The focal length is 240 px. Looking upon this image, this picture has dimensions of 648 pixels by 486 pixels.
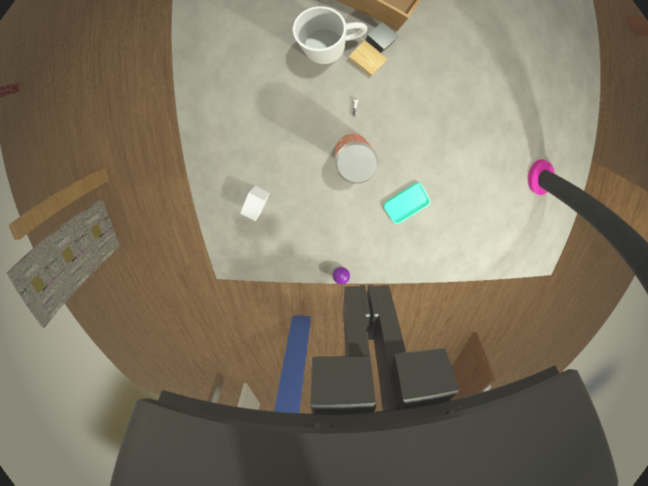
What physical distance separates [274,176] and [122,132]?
1414mm

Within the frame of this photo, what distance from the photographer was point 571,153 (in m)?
0.37

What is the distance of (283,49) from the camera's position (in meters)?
0.35

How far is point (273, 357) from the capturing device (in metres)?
2.11

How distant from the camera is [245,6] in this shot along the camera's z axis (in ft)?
0.97

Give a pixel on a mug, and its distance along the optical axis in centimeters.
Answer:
[324, 33], 32.7 centimeters

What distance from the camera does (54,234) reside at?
871 mm

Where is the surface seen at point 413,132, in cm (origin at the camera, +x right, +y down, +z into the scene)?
(17.4, -21.5, 42.1)

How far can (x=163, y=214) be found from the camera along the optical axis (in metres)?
1.36

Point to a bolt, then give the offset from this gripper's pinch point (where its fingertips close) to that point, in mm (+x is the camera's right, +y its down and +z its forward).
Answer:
(355, 107), offset (39, -272, 297)

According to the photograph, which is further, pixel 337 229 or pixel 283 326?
pixel 283 326

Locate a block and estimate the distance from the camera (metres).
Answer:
(367, 58), 0.336 metres

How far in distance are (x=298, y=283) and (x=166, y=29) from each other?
1781 mm

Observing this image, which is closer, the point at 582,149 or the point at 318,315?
the point at 582,149

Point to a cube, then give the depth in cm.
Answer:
(381, 37), 30.0 cm

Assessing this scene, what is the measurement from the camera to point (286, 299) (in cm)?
166.7

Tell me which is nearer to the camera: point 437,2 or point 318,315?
point 437,2

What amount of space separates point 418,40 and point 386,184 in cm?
30.5

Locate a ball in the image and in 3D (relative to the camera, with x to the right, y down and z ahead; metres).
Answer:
(341,275), at (0.041, 0.077, 0.565)

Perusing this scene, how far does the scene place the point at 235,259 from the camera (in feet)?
2.00

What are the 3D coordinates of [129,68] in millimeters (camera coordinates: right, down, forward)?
(-1151, -1029, 847)

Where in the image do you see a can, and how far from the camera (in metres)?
(355, 159), 0.343 metres

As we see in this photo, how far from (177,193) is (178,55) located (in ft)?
3.64
